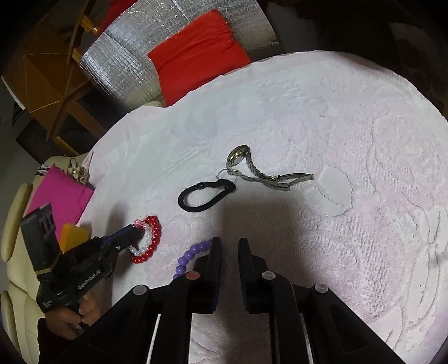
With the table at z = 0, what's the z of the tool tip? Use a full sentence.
To bring its tips level with the table, the hand must descend 18 millimetres.
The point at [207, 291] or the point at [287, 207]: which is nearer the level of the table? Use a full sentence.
Of the point at [207, 291] and the point at [287, 207], the point at [287, 207] is lower.
